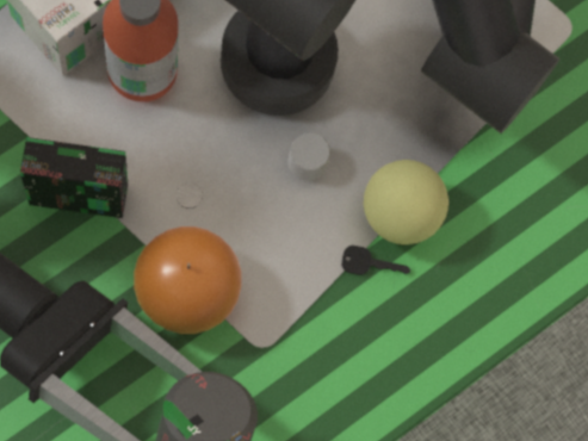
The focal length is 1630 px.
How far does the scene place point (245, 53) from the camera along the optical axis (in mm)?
1309

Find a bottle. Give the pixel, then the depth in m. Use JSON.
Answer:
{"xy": [141, 42], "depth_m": 1.224}

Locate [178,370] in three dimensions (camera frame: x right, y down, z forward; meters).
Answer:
(-0.085, 0.110, 1.202)

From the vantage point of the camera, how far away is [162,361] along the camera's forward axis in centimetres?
120.8

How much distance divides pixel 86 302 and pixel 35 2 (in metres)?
0.238

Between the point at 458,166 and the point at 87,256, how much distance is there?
1.016ft

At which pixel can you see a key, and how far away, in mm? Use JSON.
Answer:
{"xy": [365, 261], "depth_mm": 1302}

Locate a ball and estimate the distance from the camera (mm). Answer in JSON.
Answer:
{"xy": [406, 202], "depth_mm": 1254}

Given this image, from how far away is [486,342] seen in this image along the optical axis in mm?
1298

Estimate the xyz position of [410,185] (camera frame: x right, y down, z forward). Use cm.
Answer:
(9.0, -2.7, 125.6)

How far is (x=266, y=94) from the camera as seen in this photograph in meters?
1.301

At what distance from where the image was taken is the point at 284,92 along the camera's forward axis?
51.28 inches

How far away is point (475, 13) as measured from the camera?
1186 mm

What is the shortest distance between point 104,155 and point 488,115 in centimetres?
29.1

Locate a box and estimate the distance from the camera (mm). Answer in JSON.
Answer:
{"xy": [74, 176], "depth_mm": 1217}

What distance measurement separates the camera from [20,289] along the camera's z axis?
1.199 metres

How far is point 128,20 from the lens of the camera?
1207 mm
